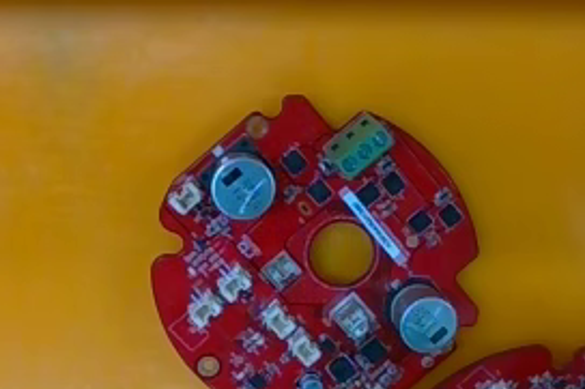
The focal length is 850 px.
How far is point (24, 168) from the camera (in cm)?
23.6
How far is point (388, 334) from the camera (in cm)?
24.7
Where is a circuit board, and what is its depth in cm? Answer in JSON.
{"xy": [246, 297], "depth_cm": 23.7}
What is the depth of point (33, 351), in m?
0.26
